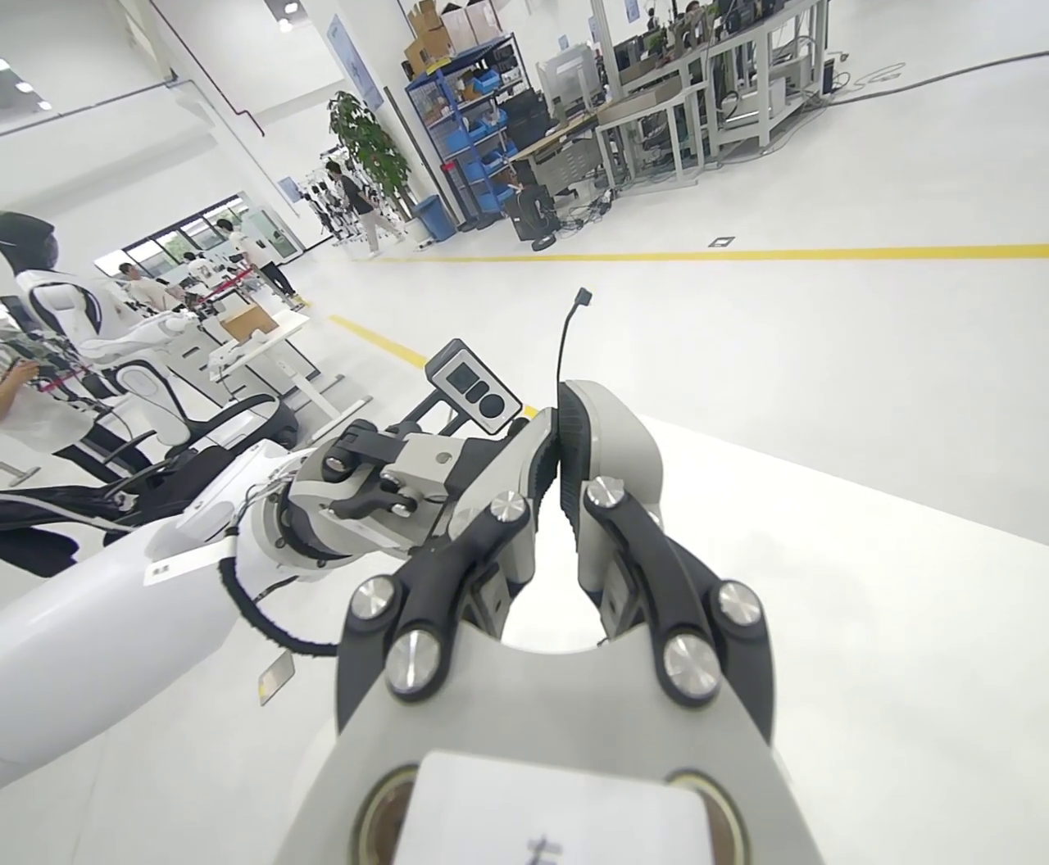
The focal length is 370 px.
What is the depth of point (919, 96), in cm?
265.5
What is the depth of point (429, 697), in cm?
5.5
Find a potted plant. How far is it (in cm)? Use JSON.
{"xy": [351, 118], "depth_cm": 440.3}
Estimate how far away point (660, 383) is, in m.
1.663
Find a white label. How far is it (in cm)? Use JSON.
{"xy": [475, 809], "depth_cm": 4.3}
